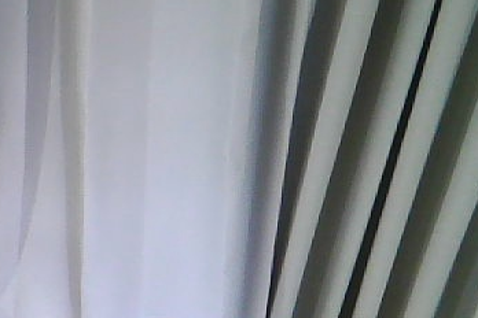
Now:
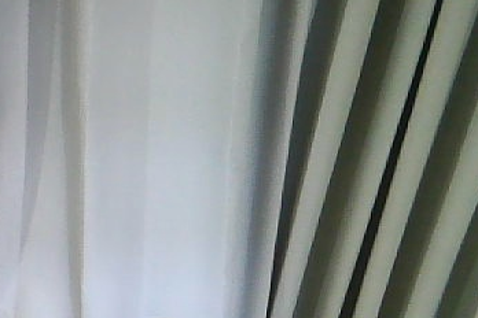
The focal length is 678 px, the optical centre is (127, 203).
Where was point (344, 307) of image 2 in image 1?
[343, 307]
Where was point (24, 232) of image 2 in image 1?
[23, 231]
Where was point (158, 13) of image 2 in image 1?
[157, 12]
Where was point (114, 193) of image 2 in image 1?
[114, 193]
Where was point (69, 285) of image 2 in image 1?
[68, 285]
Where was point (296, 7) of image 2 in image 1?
[295, 6]
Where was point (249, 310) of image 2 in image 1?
[248, 309]
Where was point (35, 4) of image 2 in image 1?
[34, 3]
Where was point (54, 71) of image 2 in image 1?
[53, 71]
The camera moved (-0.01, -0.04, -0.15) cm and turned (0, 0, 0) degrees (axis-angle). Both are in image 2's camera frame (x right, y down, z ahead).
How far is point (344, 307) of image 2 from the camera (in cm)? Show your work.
In image 1: (343, 307)
Lens distortion: small
Without the rotation = (343, 307) rotated by (0, 0, 0) degrees = (343, 307)
Disparity in x = 343 − 344 = -1 px, too small to triangulate
Estimated depth ≈ 127.1 cm
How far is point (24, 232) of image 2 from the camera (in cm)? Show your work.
In image 1: (23, 231)
Lens distortion: small
Without the rotation = (23, 231) rotated by (0, 0, 0) degrees = (23, 231)
Disparity in x = 23 − 24 = -1 px, too small to triangulate
Estimated depth ≈ 102.7 cm
